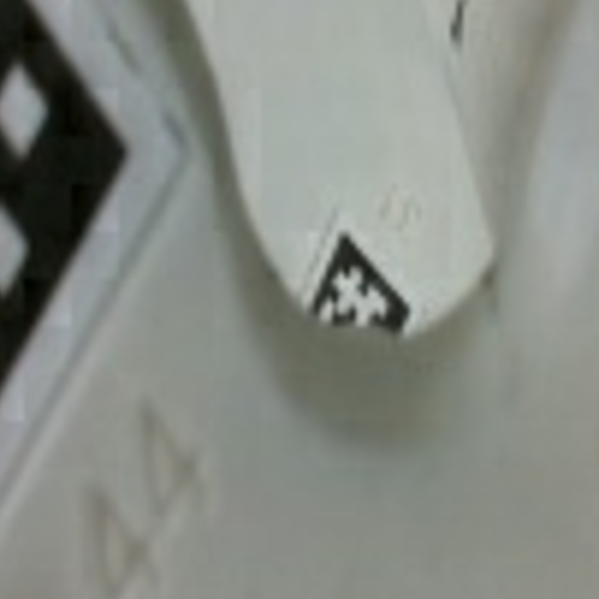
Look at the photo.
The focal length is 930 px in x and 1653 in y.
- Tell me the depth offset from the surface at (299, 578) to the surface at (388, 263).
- 4.9 inches
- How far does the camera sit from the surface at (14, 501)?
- 2.3 inches
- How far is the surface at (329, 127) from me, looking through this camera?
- 7.3 inches
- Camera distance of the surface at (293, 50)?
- 7.4 inches
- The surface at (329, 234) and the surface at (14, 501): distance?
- 5.1 inches
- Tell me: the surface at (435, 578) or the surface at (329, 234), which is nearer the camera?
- the surface at (435, 578)
